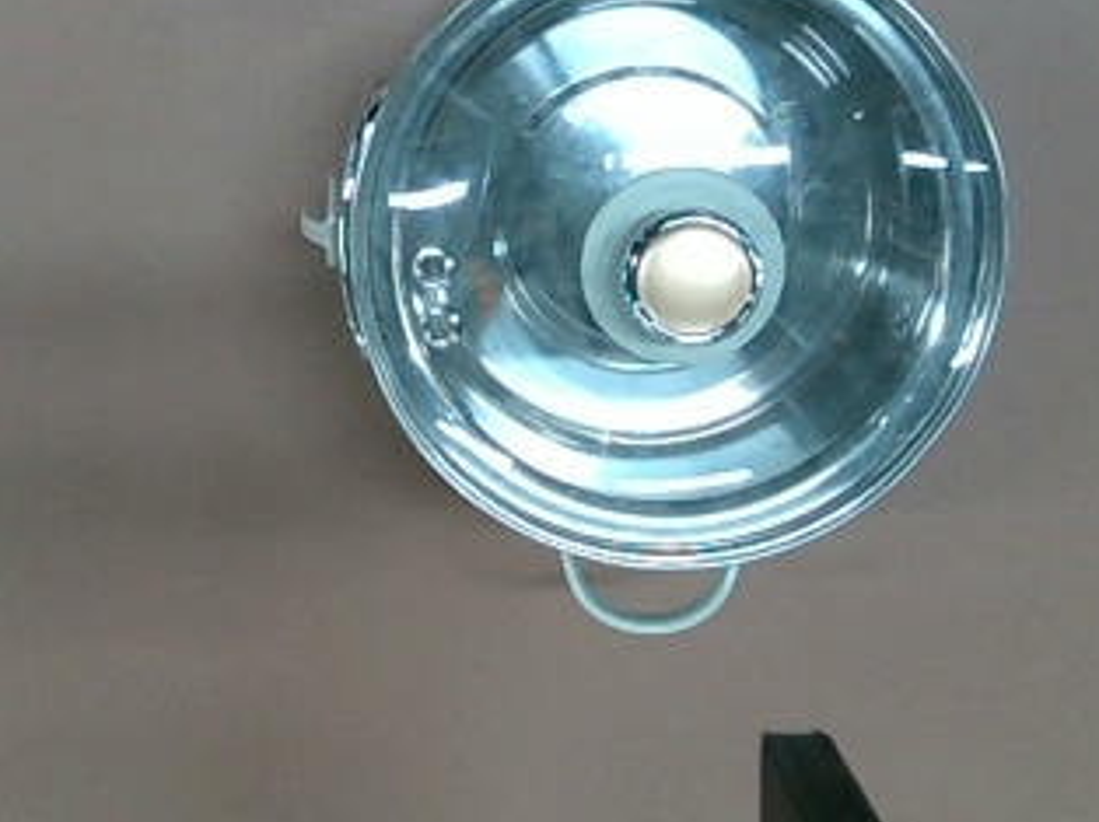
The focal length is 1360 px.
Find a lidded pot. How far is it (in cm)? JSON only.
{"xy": [673, 281], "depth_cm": 44.4}
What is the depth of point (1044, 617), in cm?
64.6
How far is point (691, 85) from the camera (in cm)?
57.0
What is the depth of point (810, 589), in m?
0.649
